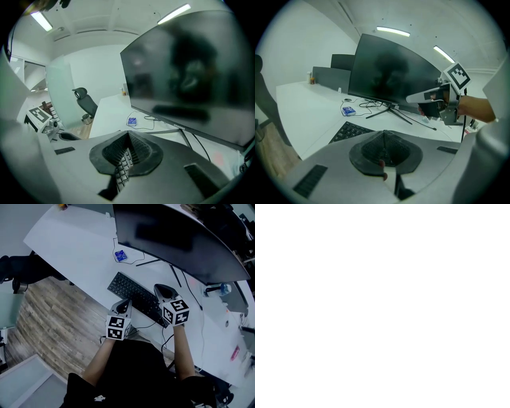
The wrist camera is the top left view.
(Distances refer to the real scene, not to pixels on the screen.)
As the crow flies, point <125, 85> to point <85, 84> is 4.6 feet.
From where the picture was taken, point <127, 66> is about 1.0 feet away.
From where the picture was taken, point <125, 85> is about 4.0 feet away.
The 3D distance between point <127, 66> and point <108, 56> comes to 6.8 feet.
